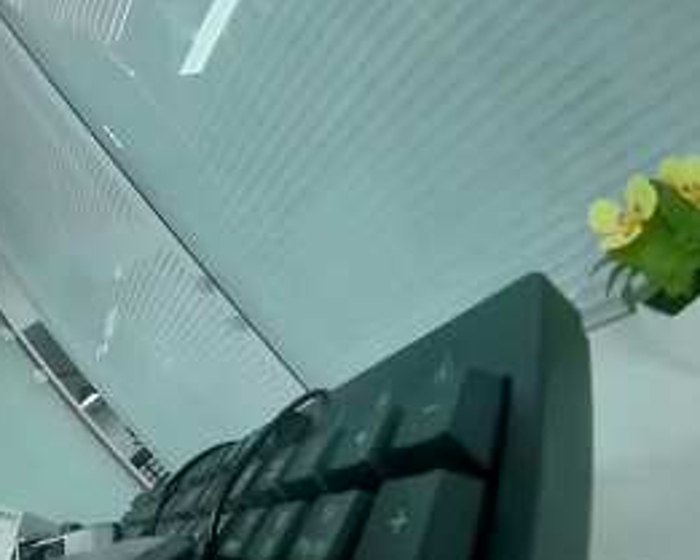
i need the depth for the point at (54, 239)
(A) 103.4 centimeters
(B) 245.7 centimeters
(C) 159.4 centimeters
A
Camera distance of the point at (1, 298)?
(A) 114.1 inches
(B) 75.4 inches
B
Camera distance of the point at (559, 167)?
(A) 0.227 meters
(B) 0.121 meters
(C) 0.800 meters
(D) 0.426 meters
D
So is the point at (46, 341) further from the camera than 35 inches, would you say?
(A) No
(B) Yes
B
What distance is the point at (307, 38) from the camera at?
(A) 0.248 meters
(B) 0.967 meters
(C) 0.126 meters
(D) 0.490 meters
D
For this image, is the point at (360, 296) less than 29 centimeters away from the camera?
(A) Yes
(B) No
B
